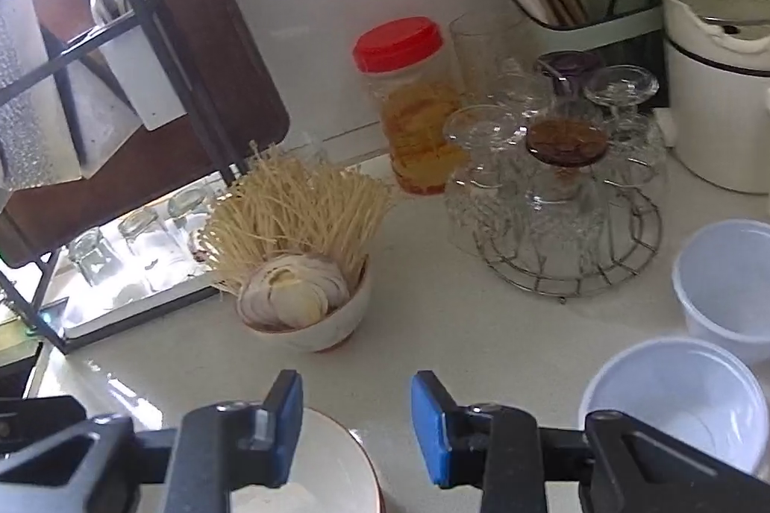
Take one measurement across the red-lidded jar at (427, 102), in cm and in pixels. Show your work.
Actual size ≈ 8.6 cm
Edges: (379, 118), (459, 92)
Size in the image = √((459 - 379)² + (118 - 92)²) = 84 px
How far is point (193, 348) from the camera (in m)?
0.52
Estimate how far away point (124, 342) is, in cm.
56.3
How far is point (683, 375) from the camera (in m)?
0.31
